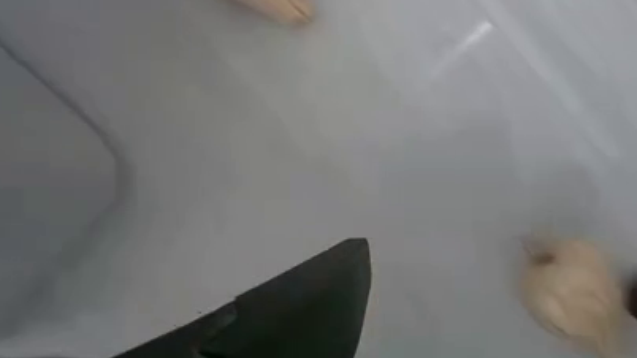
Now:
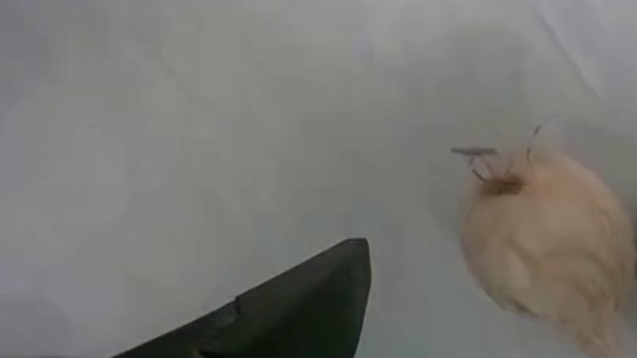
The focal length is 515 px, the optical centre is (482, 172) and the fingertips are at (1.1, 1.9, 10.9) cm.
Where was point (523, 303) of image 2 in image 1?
[561, 328]
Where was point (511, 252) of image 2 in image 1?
[550, 297]
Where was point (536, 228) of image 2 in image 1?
[564, 283]
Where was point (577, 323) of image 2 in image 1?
[591, 338]
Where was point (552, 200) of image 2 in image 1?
[572, 266]
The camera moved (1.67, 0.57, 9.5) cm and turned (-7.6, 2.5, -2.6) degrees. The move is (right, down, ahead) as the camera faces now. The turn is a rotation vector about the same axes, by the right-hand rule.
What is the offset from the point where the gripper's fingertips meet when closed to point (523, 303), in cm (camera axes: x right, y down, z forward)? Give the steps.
Match in image 1: (561, 328)
Lens distortion: small
With the camera's turn undone = (561, 328) rotated by (7.6, -2.5, 2.6) degrees = (531, 258)
Parallax in y = 258 - 303 = -45 px
Pixels from centre = 258 - 172 = 86 px
Depth = (focal length * move down - pixels from centre * move ahead) / parallax = (515 * 0.57 - 86 * 9.5) / (-45) = (293.55 - 817) / (-45) = -523.45 / (-45) = 11.6 cm
Right of the camera = (x - centre x) * depth / focal length = (523 - 482) * 11.6 / 515 = 0.9 cm
Down from the camera = (y - centre y) * depth / focal length = (303 - 172) * 11.6 / 515 = 3.0 cm
From the fingertips = (right, down, depth) - fingertips = (0.9, 3.0, 11.6) - (1.1, 1.9, 10.9) = (-0.2, 1.1, 0.7) cm
Between the fingers? maybe
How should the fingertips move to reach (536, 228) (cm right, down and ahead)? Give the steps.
Match in image 1: (564, 283)
Lens distortion: small
With the camera's turn undone = (564, 283) rotated by (7.6, -2.5, 2.6) degrees = (536, 216)
Parallax in y = 216 - 228 = -12 px
Pixels from centre = 216 - 172 = 44 px
Depth = (focal length * move down - pixels from centre * move ahead) / parallax = (515 * 0.57 - 44 * 9.5) / (-12) = (293.55 - 418) / (-12) = -124.45 / (-12) = 10.4 cm
Right of the camera = (x - centre x) * depth / focal length = (536 - 482) * 10.4 / 515 = 1.1 cm
Down from the camera = (y - centre y) * depth / focal length = (228 - 172) * 10.4 / 515 = 1.1 cm
From the fingertips = (right, down, depth) - fingertips = (1.1, 1.1, 10.4) - (1.1, 1.9, 10.9) = (0.0, -0.8, -0.5) cm
Between the fingers? yes
